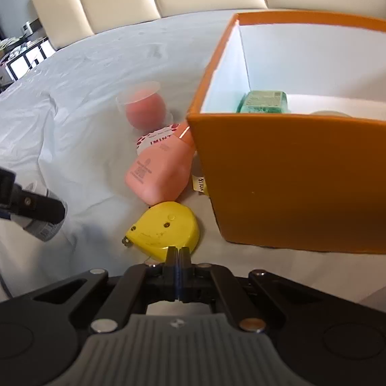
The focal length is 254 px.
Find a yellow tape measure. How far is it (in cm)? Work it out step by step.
Location: (164, 231)
Opposite edges: (152, 258), (179, 203)
Size in the image = sqrt((179 - 152)^2 + (258 - 203)^2) = 61 px
Real size: about 5.0 cm
Distance = focal length * real size / size in the image = 254 * 5.0 / 61 = 20.8 cm
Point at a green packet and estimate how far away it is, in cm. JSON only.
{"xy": [264, 102], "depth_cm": 22.4}
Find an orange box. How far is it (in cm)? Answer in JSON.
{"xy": [318, 184], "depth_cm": 11.4}
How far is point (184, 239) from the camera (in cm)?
18.9
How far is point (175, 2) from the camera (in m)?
0.836
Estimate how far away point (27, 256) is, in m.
0.244
